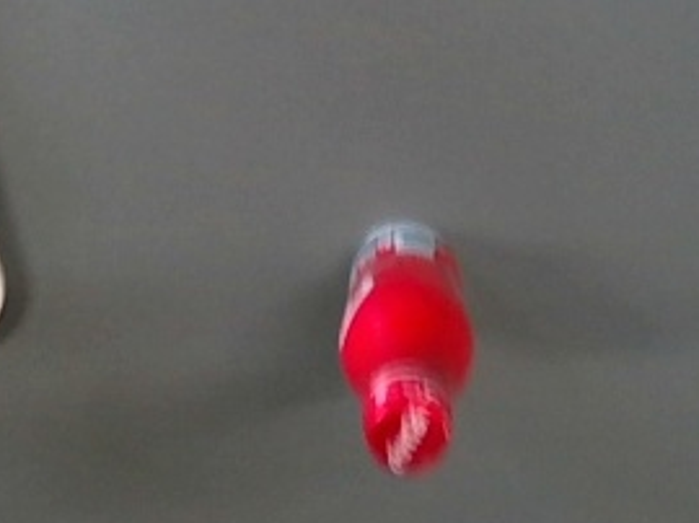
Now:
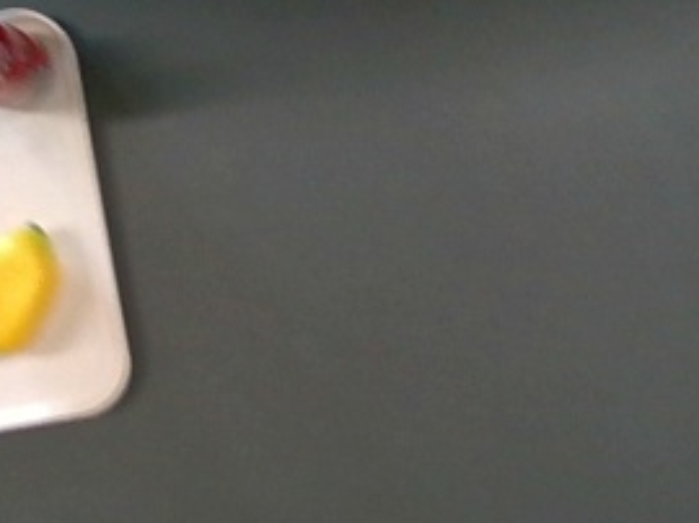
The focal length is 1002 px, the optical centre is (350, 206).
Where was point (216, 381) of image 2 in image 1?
[120, 305]
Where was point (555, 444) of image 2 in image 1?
[566, 376]
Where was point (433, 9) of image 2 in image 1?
out of view
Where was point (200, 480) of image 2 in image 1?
[110, 426]
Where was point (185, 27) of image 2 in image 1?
out of view
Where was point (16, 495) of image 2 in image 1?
out of view
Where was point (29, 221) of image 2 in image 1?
out of view
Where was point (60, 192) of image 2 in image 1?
out of view
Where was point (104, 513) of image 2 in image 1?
out of view
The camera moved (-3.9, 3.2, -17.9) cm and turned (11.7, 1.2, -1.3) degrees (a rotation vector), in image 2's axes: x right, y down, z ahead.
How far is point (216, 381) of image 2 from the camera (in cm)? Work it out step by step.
Match in image 1: (120, 305)
Lens distortion: small
Corrected for the turn = (120, 305) rotated by (-11.7, -1.2, 1.3) degrees = (83, 514)
Parallax in x = 83 - 216 = -133 px
Pixels from centre = 83 - 350 = -267 px
Depth = (focal length * move right - pixels from centre * move ahead) / parallax = (1002 * (-3.9) - (-267) * (-17.9)) / (-133) = (-3907.8 - 4779.3) / (-133) = -8687.1 / (-133) = 65.3 cm
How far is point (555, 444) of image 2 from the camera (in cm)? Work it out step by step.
Match in image 1: (566, 376)
Lens distortion: small
Corrected for the turn = (566, 376) rotated by (-11.7, -1.2, 1.3) degrees = (550, 601)
Parallax in y = 601 - 444 = 157 px
Pixels from centre = 601 - 206 = 395 px
Depth = (focal length * move down - pixels from centre * move ahead) / parallax = (1002 * 3.2 - 395 * (-17.9)) / 157 = (3206.4 - (-7070.5)) / 157 = 10276.9 / 157 = 65.5 cm
